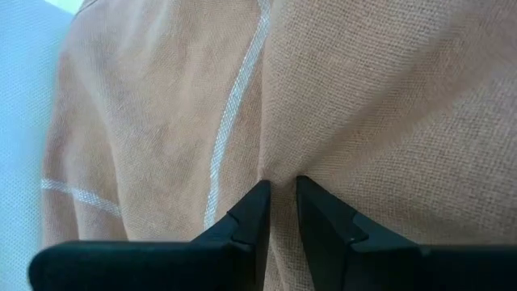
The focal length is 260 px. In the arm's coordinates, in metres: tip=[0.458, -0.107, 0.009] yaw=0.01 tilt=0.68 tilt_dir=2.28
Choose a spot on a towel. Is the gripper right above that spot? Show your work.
Towel: pixel (278, 175)
Going straight down, the gripper lands at: (284, 193)
Offset right in the image: about 0.000 m
Offset up in the image: about 0.007 m
Image right, in the arm's axes = (cos(yaw), sin(yaw)) = (cos(0.01), sin(0.01)) = (1.000, 0.010)
Image up, in the arm's axes = (-sin(yaw), cos(yaw)) = (-0.010, 1.000)
Move = offset right * image right + offset up * image up = 0.000 * (1.000, 0.010) + 0.007 * (-0.010, 1.000) = (0.000, 0.007) m
Goal = tip + move = (0.458, -0.107) + (0.000, 0.007) = (0.458, -0.100) m
Distance to move = sqrt(0.000^2 + 0.007^2) = 0.007 m
Lined up (within 0.02 m)? 0.007 < 0.02, so yes
